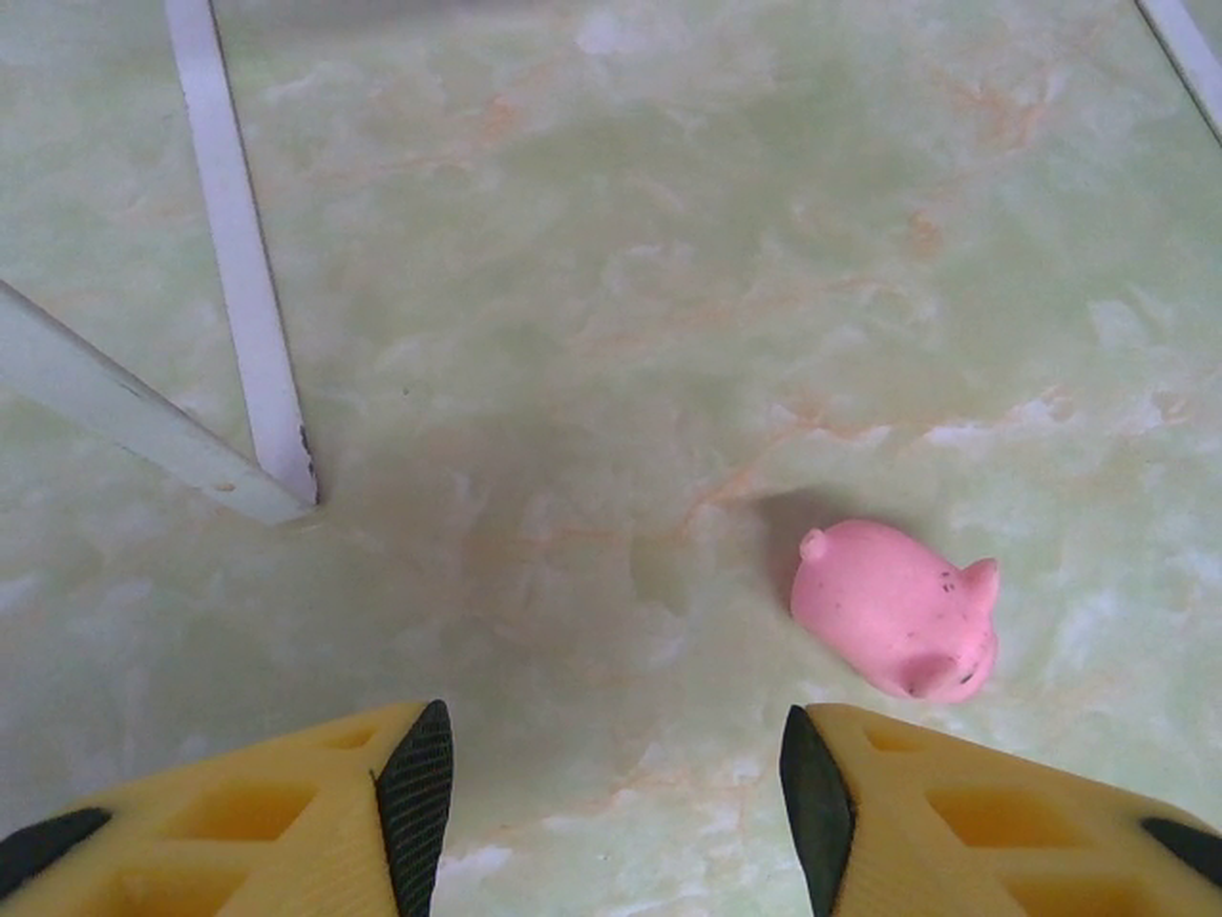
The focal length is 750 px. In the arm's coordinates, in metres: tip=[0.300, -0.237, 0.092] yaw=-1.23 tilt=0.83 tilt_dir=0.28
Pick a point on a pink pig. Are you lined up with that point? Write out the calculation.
Pink pig: at (902, 612)
Going straight down, the gripper lands at: (596, 696)
Offset right in the picture ≈ 0.061 m
Offset up in the picture ≈ 0.017 m
Picture right, in the arm's axes = (cos(yaw), sin(yaw)) = (cos(-1.23), sin(-1.23)) = (0.334, -0.942)
Picture up, in the arm's axes = (-sin(yaw), cos(yaw)) = (0.942, 0.334)
Move = offset right × picture right + offset up × picture up = 0.061 × (0.334, -0.942) + 0.017 × (0.942, 0.334) = (0.036, -0.052) m
Goal = tip + move = (0.300, -0.237) + (0.036, -0.052) = (0.336, -0.289) m
Length of the move = √(0.036² + (-0.052)²) = 0.063 m
Lined up (within 0.02 m)? 0.063 ≥ 0.02, so no
